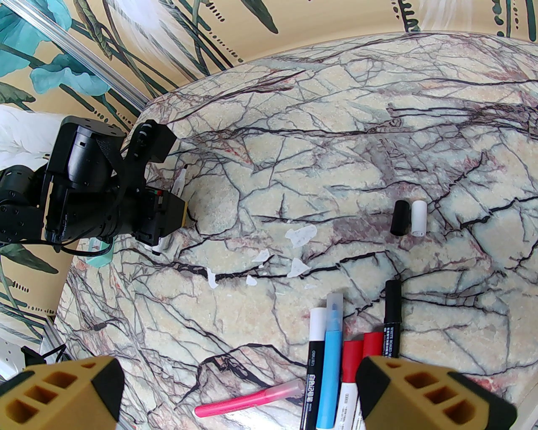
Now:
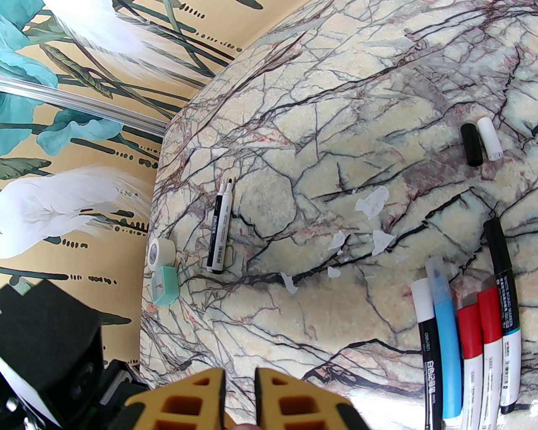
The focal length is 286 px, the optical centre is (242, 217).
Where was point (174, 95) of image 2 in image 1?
[166, 78]
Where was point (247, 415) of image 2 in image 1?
[147, 384]
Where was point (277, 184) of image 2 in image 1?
[227, 194]
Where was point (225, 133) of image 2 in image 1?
[198, 132]
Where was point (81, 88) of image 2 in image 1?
[88, 40]
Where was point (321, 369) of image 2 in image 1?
[220, 358]
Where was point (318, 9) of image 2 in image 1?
[324, 54]
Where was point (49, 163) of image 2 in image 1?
[33, 99]
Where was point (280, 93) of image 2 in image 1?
[259, 116]
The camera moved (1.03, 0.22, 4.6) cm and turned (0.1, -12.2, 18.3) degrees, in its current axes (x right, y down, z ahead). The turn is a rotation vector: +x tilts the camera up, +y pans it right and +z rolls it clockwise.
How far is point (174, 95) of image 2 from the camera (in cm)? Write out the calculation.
In image 1: (166, 78)
Lens distortion: too large to triangulate
Estimated depth ≈ 68.9 cm
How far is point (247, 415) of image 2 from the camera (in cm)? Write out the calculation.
In image 1: (147, 384)
Lens distortion: too large to triangulate
Estimated depth ≈ 28.9 cm
